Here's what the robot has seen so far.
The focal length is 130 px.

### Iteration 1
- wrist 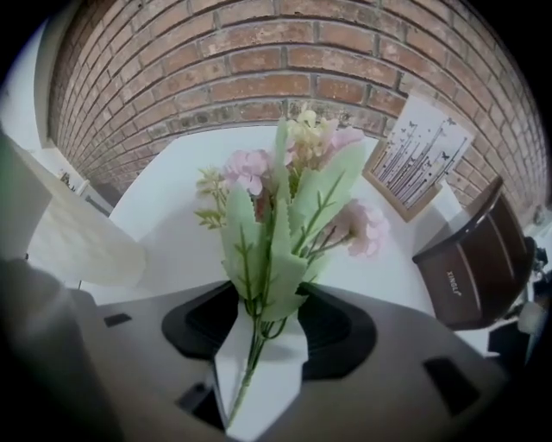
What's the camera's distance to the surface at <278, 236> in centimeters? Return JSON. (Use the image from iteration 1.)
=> {"result_cm": 6.3}

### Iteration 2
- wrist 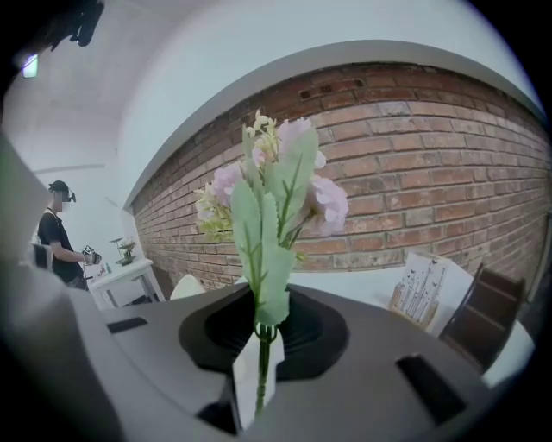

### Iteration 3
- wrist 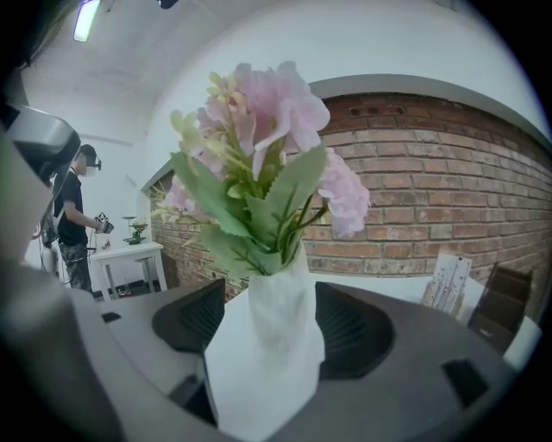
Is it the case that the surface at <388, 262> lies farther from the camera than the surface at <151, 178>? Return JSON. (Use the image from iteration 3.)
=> {"result": false}
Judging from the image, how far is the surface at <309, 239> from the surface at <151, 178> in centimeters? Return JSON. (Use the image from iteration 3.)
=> {"result_cm": 156.6}

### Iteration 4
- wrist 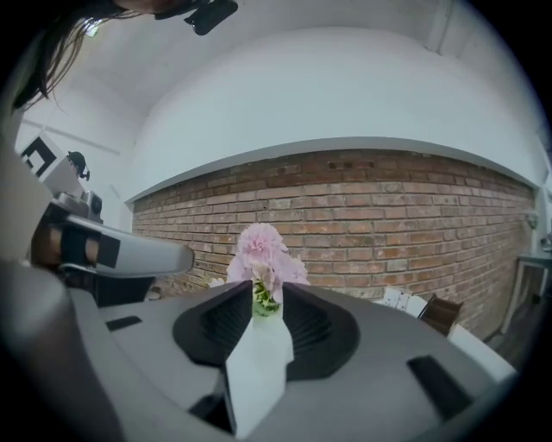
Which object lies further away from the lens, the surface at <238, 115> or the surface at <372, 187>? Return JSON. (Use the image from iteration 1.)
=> {"result": "surface at <238, 115>"}
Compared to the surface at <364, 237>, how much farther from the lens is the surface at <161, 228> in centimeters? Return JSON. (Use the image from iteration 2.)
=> {"result_cm": 55.1}
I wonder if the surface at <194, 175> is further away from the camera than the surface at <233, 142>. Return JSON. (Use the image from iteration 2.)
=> {"result": true}
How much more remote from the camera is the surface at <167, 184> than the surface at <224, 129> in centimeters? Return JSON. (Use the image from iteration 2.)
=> {"result_cm": 25.7}
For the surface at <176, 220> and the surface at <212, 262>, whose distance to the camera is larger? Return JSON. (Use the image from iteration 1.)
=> {"result": "surface at <176, 220>"}
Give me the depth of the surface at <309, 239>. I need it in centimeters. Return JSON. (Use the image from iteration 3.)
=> {"result_cm": 48.1}
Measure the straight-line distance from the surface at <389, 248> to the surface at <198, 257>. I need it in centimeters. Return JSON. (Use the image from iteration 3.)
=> {"result_cm": 104.8}
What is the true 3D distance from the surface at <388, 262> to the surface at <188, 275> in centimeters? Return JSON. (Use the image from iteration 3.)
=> {"result_cm": 130.3}
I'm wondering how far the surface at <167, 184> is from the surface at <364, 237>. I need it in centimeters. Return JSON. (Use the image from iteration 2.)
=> {"result_cm": 110.9}
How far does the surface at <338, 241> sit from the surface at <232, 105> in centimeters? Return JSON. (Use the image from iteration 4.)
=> {"result_cm": 94.2}
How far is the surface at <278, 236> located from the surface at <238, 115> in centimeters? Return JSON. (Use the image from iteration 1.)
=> {"result_cm": 35.5}
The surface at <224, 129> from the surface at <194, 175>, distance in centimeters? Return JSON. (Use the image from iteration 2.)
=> {"result_cm": 28.3}
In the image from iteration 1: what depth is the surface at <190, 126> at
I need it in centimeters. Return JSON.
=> {"result_cm": 30.4}
